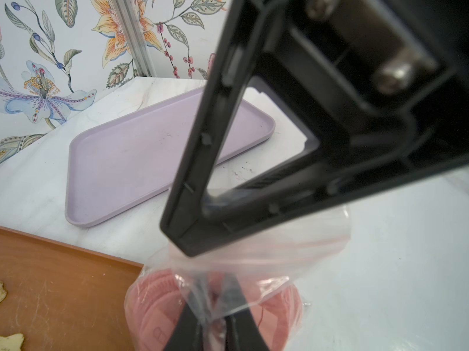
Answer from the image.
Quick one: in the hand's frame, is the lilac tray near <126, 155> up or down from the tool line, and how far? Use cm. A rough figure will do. down 3 cm
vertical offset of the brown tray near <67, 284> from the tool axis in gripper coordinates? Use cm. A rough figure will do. down 9 cm
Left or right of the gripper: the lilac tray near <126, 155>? left
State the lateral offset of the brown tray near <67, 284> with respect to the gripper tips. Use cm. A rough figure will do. left 14 cm
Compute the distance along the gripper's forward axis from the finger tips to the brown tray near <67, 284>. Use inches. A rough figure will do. roughly 2 in
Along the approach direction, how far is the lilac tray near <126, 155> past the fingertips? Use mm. roughly 228 mm
